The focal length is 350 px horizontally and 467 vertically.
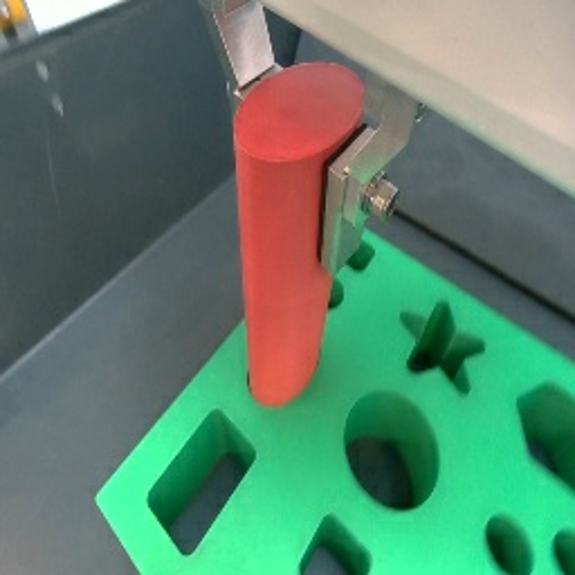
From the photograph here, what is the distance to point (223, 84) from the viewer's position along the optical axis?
36.8 centimetres

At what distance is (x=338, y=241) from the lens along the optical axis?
122 mm

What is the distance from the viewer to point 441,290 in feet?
0.83

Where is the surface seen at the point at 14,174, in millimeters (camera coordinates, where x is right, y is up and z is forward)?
(-192, 61, 250)

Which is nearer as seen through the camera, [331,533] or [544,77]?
[544,77]

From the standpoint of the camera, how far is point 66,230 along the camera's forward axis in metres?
0.28

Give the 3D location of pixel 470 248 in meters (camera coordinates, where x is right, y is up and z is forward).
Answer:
(0.182, 0.028, 0.335)

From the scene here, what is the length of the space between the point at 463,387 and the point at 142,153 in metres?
0.30

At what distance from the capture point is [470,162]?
33.2 cm

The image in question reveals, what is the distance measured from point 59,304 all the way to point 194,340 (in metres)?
0.12

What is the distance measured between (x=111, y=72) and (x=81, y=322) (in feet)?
0.52

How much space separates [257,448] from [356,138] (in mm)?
139

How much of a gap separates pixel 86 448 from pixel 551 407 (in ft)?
1.03

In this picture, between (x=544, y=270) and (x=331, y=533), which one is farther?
(x=544, y=270)

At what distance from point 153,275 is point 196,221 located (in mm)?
66

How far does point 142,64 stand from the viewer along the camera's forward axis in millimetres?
301

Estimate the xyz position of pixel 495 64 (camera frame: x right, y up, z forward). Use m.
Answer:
(0.040, 0.032, 0.065)

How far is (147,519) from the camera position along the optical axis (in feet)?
0.58

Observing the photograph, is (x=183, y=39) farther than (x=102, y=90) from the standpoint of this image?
Yes

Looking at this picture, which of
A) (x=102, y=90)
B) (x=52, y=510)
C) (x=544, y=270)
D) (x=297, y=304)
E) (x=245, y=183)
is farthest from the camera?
(x=544, y=270)

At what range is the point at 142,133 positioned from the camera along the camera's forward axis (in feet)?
1.04

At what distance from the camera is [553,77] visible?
0.06 m

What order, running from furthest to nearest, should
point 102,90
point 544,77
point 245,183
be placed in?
point 102,90 > point 245,183 > point 544,77
